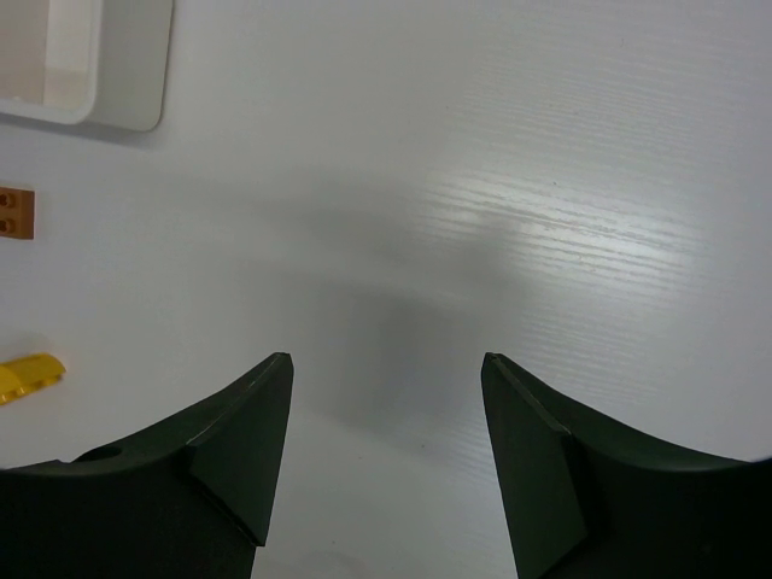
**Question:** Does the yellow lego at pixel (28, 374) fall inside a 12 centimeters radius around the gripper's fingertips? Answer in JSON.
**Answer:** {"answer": false}

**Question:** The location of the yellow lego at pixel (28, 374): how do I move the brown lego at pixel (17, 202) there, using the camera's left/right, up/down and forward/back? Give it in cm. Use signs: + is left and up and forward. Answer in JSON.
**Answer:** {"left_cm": -1.1, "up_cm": -10.9, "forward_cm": -0.5}

